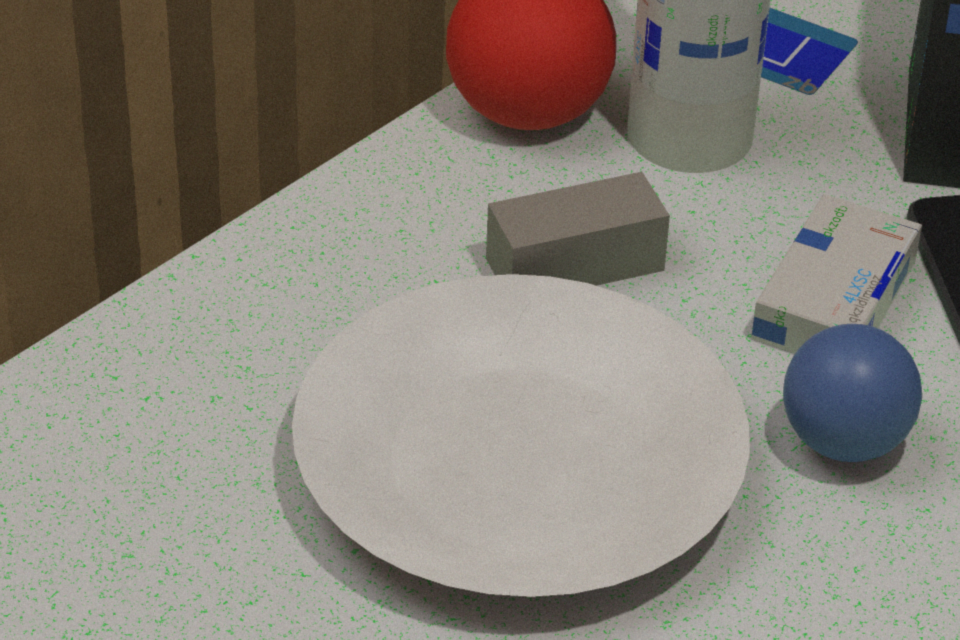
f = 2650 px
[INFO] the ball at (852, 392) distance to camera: 106.1 cm.
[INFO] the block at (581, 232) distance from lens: 115.4 cm.
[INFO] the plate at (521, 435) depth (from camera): 110.0 cm.
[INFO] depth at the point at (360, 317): 112.3 cm.
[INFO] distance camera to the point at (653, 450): 109.4 cm.
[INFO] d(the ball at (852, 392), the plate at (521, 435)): 13.9 cm.
